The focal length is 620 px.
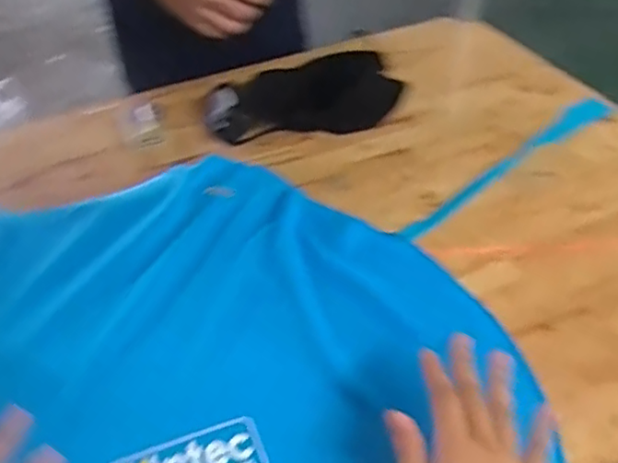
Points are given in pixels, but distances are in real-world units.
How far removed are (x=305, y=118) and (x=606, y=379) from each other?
0.52 m

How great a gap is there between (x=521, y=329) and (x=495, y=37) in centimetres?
61.2

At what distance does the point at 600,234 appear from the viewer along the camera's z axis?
748 mm

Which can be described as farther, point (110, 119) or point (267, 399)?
point (110, 119)

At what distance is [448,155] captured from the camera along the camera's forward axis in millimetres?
874

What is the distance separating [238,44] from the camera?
45.30 inches

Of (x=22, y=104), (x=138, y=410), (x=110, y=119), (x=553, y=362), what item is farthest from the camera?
(x=22, y=104)

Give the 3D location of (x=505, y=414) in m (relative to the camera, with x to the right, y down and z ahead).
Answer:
(0.138, 0.130, 0.460)

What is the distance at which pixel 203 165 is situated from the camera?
765 mm

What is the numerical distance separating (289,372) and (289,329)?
1.85 inches

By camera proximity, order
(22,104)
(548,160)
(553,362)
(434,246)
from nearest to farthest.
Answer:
1. (553,362)
2. (434,246)
3. (548,160)
4. (22,104)

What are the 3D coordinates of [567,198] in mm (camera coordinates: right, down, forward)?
(311, -40, 793)

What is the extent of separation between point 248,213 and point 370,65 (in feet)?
1.34

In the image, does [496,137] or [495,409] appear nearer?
[495,409]

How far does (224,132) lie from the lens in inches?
34.72

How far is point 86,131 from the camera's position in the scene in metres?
0.99

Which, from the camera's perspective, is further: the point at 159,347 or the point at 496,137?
the point at 496,137

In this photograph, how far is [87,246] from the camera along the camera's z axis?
67.2 cm

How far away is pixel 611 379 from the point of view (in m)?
0.59

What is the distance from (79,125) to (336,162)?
1.459 ft

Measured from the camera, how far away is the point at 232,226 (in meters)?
0.68

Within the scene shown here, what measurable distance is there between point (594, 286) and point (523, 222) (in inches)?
4.29

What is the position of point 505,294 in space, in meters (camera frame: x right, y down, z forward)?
(0.205, 0.066, 0.681)
